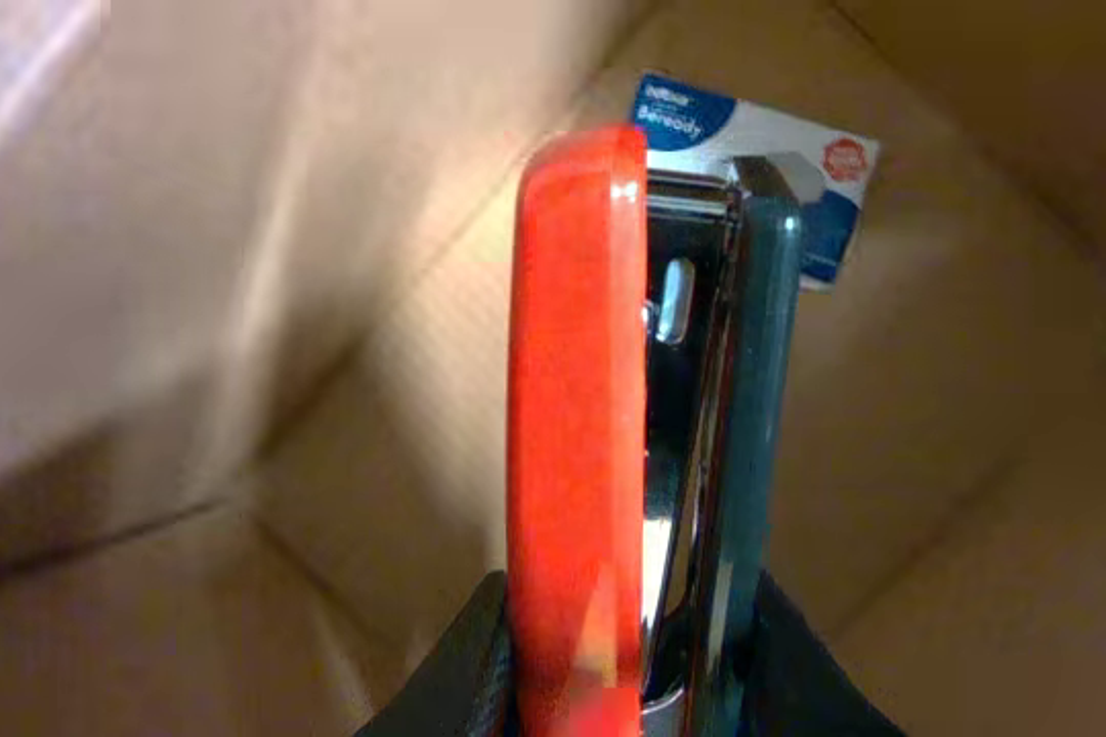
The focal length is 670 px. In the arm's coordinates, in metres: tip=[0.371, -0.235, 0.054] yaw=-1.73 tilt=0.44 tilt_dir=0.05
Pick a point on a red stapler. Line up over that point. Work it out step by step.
Red stapler: pixel (584, 428)
Spot straight below the gripper: (631, 605)
Gap right in the image ≈ -0.002 m
Gap up in the image ≈ 0.029 m
Image right, in the arm's axes = (cos(yaw), sin(yaw)) = (cos(-1.73), sin(-1.73)) = (-0.159, -0.987)
Image up, in the arm's axes = (-sin(yaw), cos(yaw)) = (0.987, -0.159)
Move = gap right · image right + gap up · image up = -0.002 · (-0.159, -0.987) + 0.029 · (0.987, -0.159) = (0.029, -0.003) m
Target = tip + move = (0.371, -0.235) + (0.029, -0.003) = (0.400, -0.238) m
Distance to move = √(0.029² + (-0.003)²) = 0.029 m
Already lined up (within 0.02 m)? 0.029 ≥ 0.02, so no
